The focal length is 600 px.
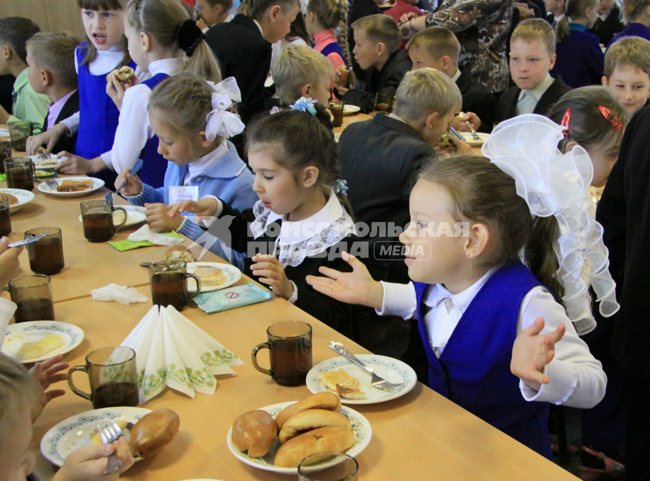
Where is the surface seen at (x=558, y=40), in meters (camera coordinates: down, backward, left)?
(-1.70, -5.09, -1.98)

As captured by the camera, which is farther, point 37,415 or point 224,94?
point 224,94

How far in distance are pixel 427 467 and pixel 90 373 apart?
2.05 feet

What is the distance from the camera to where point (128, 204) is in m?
2.43

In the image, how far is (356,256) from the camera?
2.13 meters

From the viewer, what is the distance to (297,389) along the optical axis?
1.21 meters

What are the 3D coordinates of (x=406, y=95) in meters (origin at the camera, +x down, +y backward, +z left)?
(-0.72, -2.97, -0.40)

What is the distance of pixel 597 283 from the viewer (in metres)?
1.45

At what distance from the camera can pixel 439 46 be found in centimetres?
432

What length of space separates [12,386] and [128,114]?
222 centimetres

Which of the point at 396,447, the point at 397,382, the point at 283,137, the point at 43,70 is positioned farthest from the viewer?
the point at 43,70

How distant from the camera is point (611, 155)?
234 cm

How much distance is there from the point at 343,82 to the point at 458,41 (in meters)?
1.13

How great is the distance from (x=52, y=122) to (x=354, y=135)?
2.11 metres

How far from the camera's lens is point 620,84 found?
3334mm

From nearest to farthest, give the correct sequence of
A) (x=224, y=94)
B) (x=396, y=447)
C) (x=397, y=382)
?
(x=396, y=447) < (x=397, y=382) < (x=224, y=94)

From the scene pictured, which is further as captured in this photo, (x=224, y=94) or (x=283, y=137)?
(x=224, y=94)

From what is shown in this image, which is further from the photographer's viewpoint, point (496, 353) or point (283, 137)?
point (283, 137)

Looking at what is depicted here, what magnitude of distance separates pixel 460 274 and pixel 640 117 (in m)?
0.79

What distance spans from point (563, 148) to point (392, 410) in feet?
4.54

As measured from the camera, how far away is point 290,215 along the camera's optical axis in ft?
7.23

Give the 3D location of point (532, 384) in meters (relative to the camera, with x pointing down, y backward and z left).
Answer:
(0.29, -1.19, -0.41)

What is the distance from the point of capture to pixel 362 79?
19.6 ft
